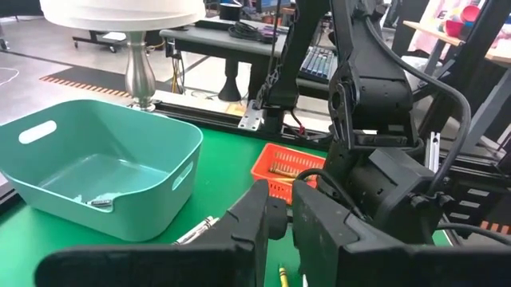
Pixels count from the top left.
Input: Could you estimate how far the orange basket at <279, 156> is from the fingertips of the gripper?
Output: 44.2 centimetres
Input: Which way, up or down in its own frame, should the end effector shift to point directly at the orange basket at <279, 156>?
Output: down
